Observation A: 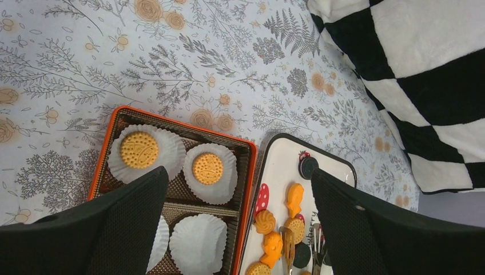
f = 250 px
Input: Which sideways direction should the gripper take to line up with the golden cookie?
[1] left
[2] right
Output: 1
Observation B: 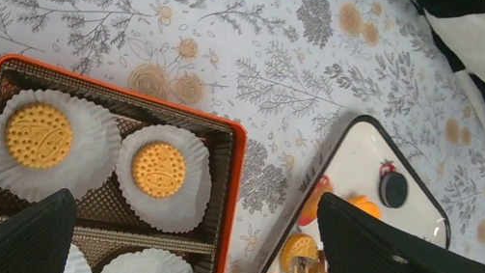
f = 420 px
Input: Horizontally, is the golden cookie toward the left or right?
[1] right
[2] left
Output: 2
